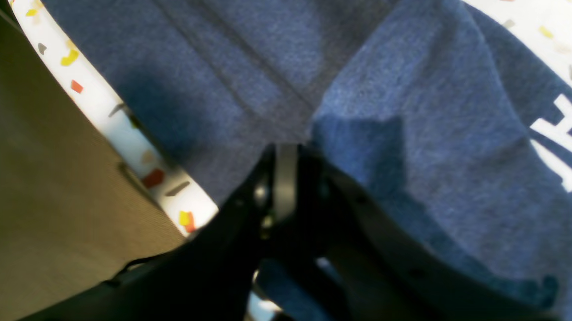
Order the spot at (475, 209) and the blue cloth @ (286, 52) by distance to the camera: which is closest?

The spot at (475, 209)

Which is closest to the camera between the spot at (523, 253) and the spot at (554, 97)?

The spot at (523, 253)

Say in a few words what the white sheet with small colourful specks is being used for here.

Covering the surface underneath

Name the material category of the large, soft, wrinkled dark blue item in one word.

Fabric

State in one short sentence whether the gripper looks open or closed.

The gripper looks closed.

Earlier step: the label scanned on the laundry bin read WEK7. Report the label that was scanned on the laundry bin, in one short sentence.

The laundry bin's label read WEK7.

